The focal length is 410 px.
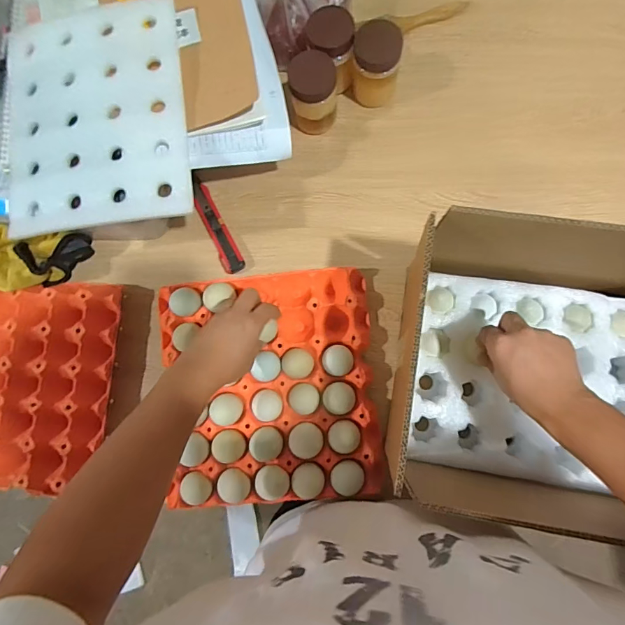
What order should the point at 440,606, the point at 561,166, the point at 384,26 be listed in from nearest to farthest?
1. the point at 440,606
2. the point at 384,26
3. the point at 561,166

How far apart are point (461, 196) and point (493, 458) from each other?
0.34 m

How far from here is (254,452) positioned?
504 mm

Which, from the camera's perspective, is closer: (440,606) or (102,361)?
(440,606)

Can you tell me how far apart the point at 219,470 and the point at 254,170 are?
421mm

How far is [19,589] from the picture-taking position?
270mm

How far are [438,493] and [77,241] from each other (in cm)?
56.7

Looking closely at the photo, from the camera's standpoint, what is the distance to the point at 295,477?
50.1 cm

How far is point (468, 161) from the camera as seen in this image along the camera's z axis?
576 millimetres

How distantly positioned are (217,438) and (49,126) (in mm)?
430

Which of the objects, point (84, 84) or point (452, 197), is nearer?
point (84, 84)

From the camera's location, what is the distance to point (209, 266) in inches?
23.98

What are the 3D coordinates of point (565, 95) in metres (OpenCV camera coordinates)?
(0.363, -0.311, 0.575)

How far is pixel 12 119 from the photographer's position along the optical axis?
50.0 centimetres

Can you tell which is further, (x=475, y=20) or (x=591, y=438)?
(x=475, y=20)

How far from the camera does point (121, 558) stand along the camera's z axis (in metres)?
0.32

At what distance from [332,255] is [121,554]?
1.361 ft

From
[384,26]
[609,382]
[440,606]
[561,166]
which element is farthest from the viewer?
[561,166]

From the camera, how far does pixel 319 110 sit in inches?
21.62

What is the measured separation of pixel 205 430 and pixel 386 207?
1.275 ft

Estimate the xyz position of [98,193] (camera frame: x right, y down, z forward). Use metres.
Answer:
(-0.246, -0.137, 0.464)

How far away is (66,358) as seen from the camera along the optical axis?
54.5 cm

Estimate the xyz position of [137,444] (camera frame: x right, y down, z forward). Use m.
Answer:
(-0.147, 0.111, 0.344)
